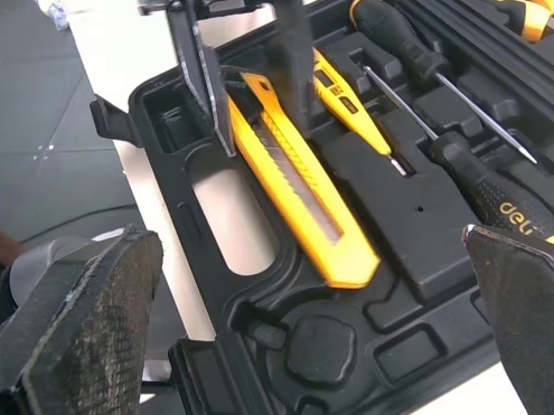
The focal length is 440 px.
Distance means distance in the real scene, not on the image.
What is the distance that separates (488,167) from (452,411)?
0.11 metres

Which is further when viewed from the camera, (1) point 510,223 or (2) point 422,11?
(2) point 422,11

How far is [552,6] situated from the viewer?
0.24m

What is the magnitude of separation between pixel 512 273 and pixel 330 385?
0.11 m

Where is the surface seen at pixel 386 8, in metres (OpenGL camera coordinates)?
(0.067, 0.123, -0.268)

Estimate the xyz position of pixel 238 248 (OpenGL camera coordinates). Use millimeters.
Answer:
(-20, -21, -224)

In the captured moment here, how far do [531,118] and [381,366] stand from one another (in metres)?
0.14

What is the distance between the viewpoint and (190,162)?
24.0 cm

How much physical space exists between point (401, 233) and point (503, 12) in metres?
0.15

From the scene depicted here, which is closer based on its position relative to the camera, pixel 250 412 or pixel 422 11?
pixel 250 412

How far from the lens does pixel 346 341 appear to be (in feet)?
0.58

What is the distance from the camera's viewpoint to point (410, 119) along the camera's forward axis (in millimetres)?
230

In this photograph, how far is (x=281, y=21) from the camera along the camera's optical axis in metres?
0.23

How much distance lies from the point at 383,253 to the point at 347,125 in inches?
3.04

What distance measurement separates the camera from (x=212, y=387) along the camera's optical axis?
15.9 centimetres

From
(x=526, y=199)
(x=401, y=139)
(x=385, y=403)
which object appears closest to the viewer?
(x=385, y=403)

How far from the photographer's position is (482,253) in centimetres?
9.3

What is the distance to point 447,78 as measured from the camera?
0.24m

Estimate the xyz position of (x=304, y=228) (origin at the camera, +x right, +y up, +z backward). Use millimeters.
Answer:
(12, -9, -197)

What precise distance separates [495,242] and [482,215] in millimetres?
116

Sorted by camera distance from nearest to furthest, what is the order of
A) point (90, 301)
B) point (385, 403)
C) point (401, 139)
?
point (90, 301)
point (385, 403)
point (401, 139)

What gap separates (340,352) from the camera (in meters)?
0.17
